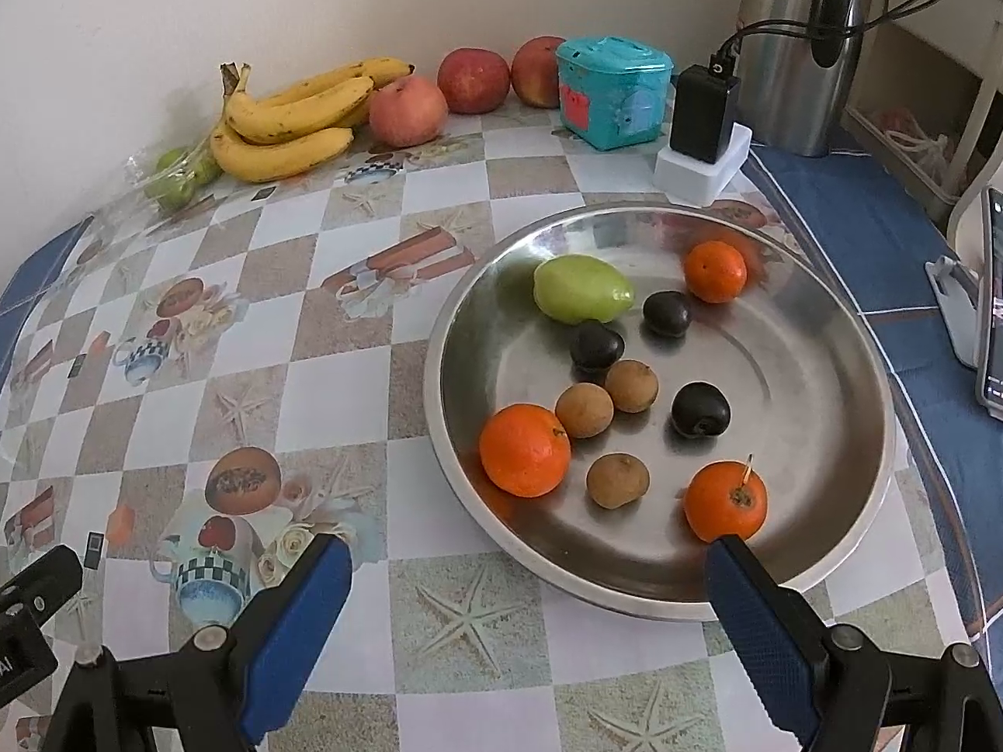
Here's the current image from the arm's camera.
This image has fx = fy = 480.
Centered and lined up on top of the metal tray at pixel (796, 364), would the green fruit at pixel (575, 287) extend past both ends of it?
no
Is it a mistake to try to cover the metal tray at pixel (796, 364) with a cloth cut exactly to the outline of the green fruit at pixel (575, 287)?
yes
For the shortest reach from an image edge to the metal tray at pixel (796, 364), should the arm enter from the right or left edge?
right
